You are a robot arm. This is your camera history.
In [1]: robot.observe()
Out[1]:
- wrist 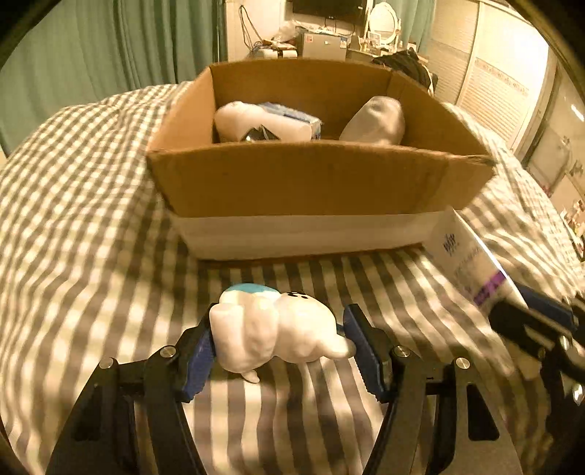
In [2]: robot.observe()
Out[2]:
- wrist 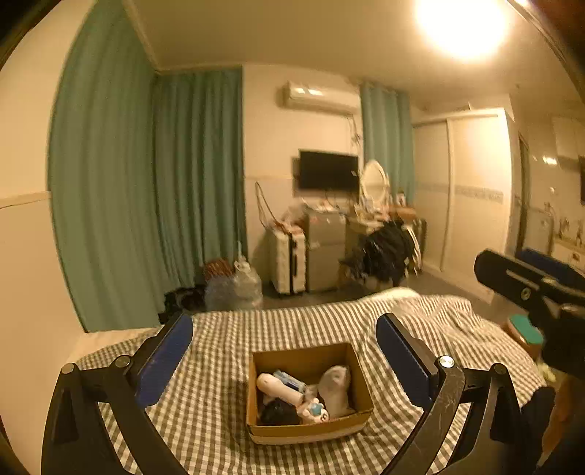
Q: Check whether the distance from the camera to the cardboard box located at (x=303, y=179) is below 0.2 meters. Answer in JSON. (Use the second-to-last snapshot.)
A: {"result": true}
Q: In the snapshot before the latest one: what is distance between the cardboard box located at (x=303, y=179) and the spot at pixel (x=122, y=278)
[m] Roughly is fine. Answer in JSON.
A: {"result_m": 0.12}
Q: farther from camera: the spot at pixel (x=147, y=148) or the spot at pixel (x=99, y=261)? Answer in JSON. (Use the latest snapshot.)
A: {"result": "spot at pixel (x=147, y=148)"}
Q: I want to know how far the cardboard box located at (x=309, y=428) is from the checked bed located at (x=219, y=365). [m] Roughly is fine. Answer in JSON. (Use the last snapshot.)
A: {"result_m": 0.28}
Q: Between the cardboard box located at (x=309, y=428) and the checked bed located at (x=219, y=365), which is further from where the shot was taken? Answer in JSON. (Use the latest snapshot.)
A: {"result": "checked bed"}
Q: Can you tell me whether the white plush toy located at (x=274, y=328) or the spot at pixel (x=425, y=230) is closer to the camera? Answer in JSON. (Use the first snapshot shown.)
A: {"result": "white plush toy located at (x=274, y=328)"}
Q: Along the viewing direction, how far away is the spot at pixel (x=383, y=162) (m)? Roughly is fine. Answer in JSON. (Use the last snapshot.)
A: {"result_m": 2.44}
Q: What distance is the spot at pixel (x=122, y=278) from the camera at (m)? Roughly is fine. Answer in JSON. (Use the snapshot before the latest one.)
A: {"result_m": 0.11}
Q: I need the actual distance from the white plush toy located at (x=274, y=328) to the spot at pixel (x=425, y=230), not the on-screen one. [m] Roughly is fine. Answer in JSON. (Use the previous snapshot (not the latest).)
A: {"result_m": 0.13}
